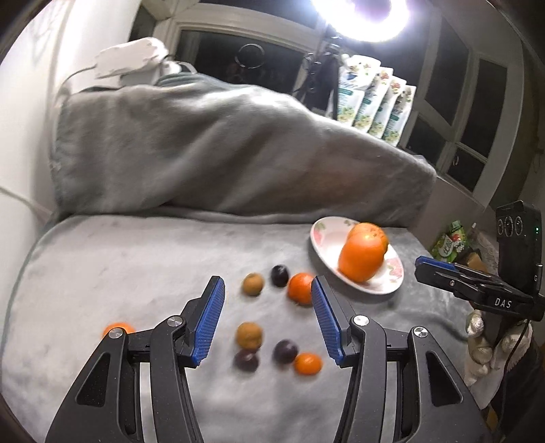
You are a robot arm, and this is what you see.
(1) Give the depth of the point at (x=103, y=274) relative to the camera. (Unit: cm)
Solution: 19.2 centimeters.
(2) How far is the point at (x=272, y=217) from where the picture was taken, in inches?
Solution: 14.7 inches.
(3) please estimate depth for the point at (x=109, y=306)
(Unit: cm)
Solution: 16.7 centimeters.
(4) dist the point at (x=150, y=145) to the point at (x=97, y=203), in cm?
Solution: 13.4 centimeters.
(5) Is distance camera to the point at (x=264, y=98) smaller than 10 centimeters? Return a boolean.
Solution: False
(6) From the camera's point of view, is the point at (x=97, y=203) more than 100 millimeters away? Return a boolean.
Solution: True
